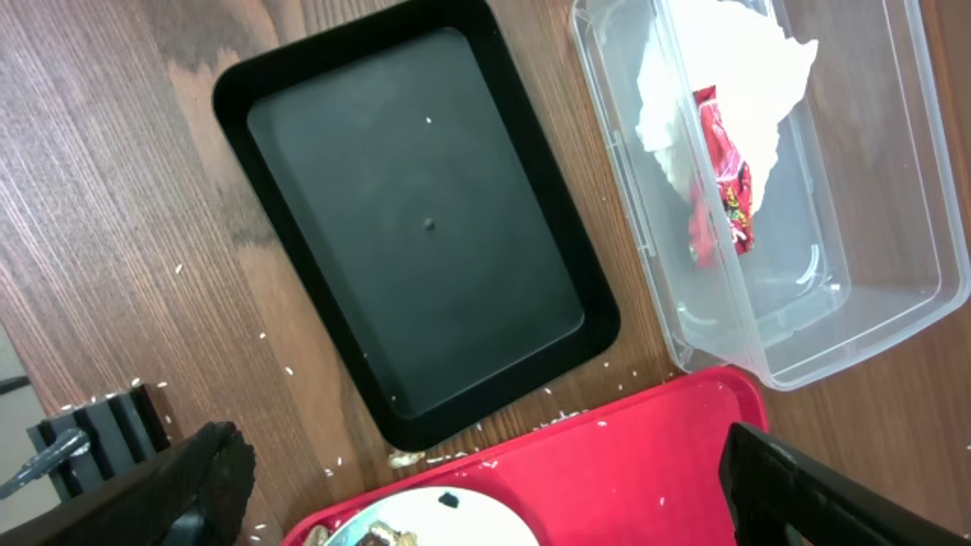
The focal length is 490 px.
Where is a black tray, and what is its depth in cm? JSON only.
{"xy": [380, 122], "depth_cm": 34.5}
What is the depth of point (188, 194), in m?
0.320
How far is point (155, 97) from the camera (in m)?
0.312
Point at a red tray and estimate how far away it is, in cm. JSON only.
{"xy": [604, 478], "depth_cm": 40.0}
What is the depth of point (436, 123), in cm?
35.4
